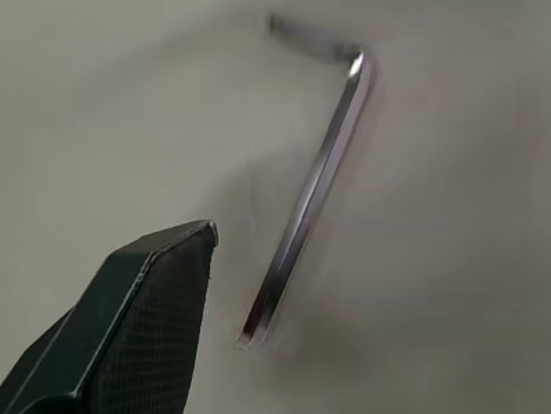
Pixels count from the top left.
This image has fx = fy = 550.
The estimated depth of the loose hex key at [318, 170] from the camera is 11.7cm.
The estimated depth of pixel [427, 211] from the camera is 11.1cm.
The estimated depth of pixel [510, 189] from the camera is 10.8cm.
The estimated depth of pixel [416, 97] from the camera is 11.6cm.
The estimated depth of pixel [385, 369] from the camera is 10.4cm.
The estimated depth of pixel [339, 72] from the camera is 12.0cm.
